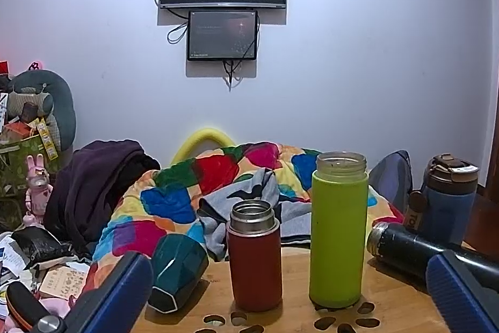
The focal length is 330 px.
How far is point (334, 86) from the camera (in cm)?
206.5
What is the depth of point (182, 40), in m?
1.80
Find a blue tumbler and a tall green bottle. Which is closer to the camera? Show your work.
Blue tumbler: pixel (449, 187), depth ~ 41.1 cm
Tall green bottle: pixel (339, 182), depth ~ 33.8 cm
Compare the depths: 33.8 < 41.1
Closer to the camera: tall green bottle
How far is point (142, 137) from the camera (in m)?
1.90
